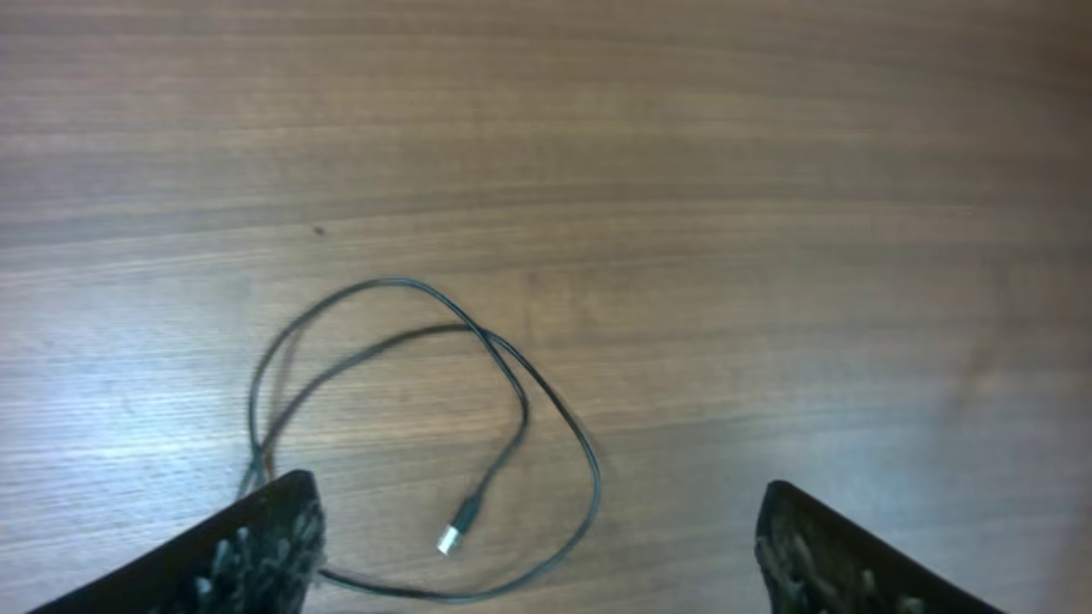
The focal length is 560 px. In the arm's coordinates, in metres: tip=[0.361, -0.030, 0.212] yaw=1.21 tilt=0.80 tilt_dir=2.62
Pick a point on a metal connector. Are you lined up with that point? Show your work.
Metal connector: pixel (449, 539)
Where the gripper would land, going straight down: (477, 499)
Gap right in the picture: about -0.014 m
Gap up in the picture: about -0.020 m
Picture right, in the arm's axes = (cos(yaw), sin(yaw)) = (cos(1.21), sin(1.21)) = (0.353, 0.936)
Picture up, in the arm's axes = (-sin(yaw), cos(yaw)) = (-0.936, 0.353)
Move = gap right * picture right + gap up * picture up = -0.014 * (0.353, 0.936) + (-0.020) * (-0.936, 0.353) = (0.014, -0.020) m
New position = tip + move = (0.361, -0.030) + (0.014, -0.020) = (0.375, -0.050) m
Distance to move = sqrt(0.014^2 + (-0.020)^2) = 0.024 m
Lined up (within 0.02 m)? 0.024 >= 0.02, so no
